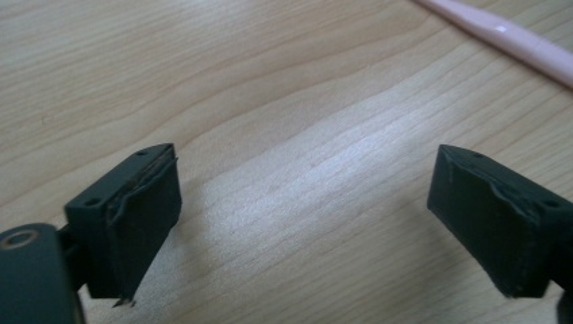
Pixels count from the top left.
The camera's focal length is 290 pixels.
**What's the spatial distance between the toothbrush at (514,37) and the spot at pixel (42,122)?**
20.6 centimetres

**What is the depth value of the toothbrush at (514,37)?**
13.3 centimetres

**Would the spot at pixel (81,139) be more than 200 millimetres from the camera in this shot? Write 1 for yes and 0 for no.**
0

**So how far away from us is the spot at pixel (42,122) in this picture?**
11.6 centimetres

